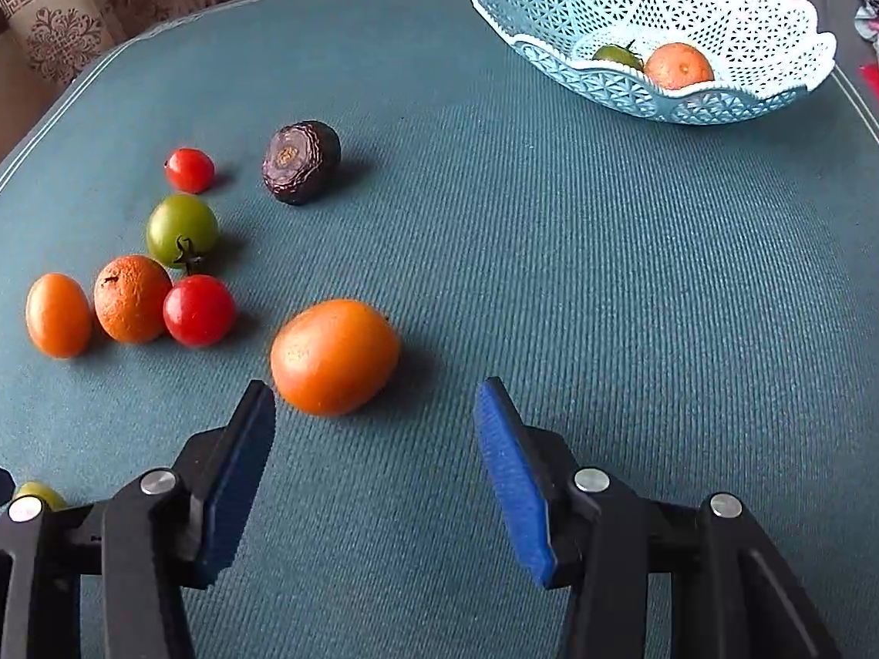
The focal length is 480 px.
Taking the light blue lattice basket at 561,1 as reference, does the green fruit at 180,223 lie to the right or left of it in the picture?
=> left
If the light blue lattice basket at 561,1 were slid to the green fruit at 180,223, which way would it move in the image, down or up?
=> down
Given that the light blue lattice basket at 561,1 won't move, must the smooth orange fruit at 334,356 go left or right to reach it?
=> right
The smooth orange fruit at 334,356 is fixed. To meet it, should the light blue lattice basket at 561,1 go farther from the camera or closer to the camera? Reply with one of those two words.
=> closer
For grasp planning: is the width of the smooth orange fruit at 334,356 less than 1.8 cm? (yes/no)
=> no
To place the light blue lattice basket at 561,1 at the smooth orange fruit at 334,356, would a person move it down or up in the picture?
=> down
